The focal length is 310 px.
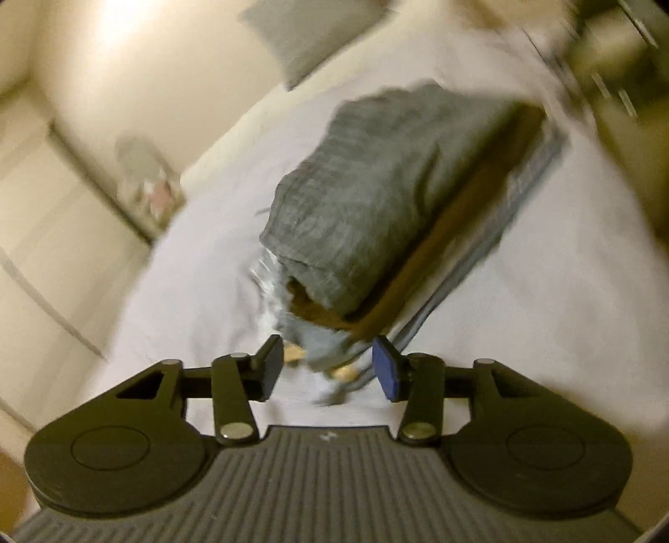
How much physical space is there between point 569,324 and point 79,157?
2564mm

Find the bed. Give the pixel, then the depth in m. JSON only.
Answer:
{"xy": [543, 292], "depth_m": 0.153}

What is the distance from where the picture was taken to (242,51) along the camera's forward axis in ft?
3.211

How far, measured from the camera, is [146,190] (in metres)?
1.613

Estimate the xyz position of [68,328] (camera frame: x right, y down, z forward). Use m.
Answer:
(-1.618, 0.366, 1.384)

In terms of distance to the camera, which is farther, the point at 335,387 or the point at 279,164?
the point at 279,164

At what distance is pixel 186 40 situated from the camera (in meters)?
0.966

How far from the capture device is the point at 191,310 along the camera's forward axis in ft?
1.627

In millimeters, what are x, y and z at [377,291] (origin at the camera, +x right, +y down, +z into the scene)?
(33, 15, 218)

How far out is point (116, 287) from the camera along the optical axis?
1.707 meters

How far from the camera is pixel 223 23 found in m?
0.892

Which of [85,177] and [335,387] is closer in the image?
[335,387]

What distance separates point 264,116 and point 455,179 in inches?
38.74

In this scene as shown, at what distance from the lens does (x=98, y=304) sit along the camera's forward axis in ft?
5.196

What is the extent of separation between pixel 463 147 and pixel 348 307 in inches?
5.93

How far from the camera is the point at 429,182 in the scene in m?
0.215

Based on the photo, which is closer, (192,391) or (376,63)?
(192,391)

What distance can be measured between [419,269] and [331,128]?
0.664 feet
